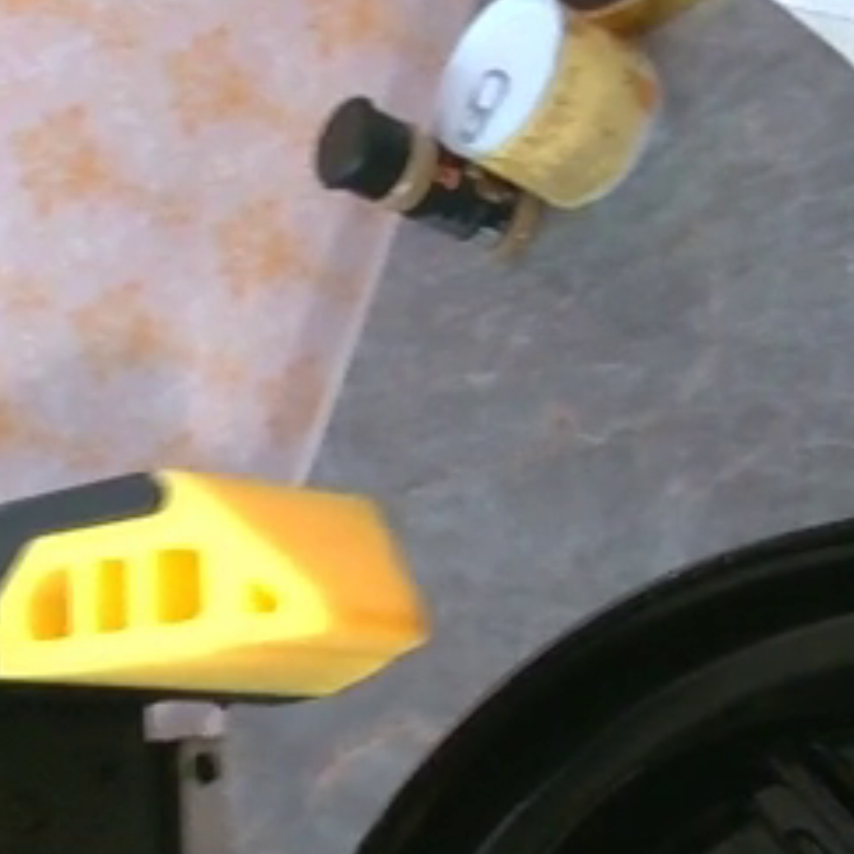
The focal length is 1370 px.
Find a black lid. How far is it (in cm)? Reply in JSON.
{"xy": [369, 145], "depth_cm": 58.1}
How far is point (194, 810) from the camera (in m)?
0.24
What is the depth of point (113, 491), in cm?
19.0
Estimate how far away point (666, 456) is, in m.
0.54
